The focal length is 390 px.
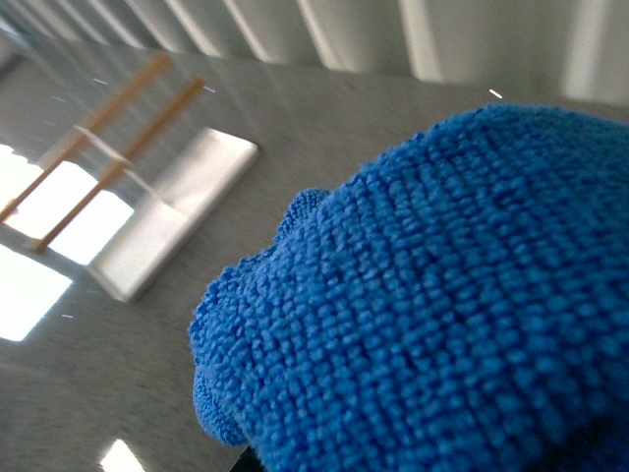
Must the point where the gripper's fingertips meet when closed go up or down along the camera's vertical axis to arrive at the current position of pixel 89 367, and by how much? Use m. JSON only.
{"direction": "down", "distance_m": 0.115}

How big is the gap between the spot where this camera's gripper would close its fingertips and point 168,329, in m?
0.360

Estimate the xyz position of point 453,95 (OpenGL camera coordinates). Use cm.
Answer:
(15.8, 16.5, -44.4)

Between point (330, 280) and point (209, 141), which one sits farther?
point (209, 141)

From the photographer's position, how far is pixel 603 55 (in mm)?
370

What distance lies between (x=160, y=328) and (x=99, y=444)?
117mm

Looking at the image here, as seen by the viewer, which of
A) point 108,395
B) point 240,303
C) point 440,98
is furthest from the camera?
point 440,98

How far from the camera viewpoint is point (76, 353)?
441 millimetres

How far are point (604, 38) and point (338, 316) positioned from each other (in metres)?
0.439

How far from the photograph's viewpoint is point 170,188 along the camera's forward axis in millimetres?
547

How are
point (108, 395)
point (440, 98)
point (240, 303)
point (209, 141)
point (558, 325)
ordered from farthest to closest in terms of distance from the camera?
1. point (209, 141)
2. point (440, 98)
3. point (108, 395)
4. point (240, 303)
5. point (558, 325)

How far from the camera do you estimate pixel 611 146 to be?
0.068 metres

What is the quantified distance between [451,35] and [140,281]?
1.510ft

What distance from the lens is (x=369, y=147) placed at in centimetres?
44.8

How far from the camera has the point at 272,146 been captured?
1.709 feet

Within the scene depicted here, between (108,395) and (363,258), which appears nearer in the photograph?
(363,258)

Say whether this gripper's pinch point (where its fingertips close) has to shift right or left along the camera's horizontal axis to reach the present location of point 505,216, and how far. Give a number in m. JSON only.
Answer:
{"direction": "right", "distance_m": 0.021}

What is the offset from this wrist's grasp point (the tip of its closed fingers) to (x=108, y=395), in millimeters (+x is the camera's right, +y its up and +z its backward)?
(-216, -134, -291)

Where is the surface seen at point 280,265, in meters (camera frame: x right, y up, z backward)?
(-0.006, -0.005, -0.071)

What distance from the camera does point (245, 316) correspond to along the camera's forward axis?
70mm

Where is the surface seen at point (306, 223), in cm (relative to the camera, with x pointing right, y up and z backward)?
(-0.2, 0.3, -7.4)

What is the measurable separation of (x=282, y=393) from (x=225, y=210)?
0.442 meters

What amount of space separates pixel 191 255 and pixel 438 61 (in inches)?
14.78

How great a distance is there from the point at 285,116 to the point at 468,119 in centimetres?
50.8

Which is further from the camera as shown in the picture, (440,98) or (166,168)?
(166,168)

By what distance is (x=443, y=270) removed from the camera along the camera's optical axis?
2.33 inches

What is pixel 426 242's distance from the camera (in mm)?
61
